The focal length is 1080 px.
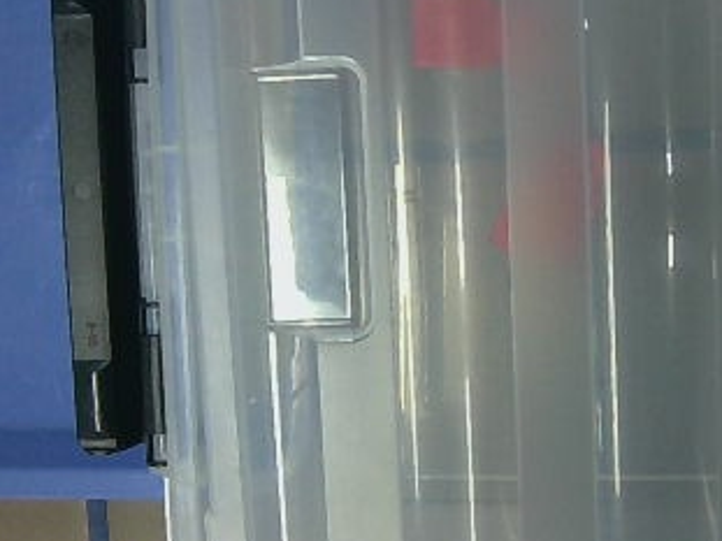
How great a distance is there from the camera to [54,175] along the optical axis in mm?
518

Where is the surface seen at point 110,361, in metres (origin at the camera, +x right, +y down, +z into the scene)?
(-0.080, 0.029, 0.360)

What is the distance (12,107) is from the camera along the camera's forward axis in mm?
516

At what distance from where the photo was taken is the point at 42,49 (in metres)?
0.509

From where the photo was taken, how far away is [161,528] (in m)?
0.540

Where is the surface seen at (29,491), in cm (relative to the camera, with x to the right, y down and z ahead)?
(-15.2, 10.1, 52.7)

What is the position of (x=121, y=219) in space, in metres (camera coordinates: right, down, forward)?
(-0.076, -0.017, 0.356)

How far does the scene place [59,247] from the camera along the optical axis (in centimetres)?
52.3

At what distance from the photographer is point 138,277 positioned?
0.357 meters

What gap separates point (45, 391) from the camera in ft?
1.761

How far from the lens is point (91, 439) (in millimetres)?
364

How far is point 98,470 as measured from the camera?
52.1 cm
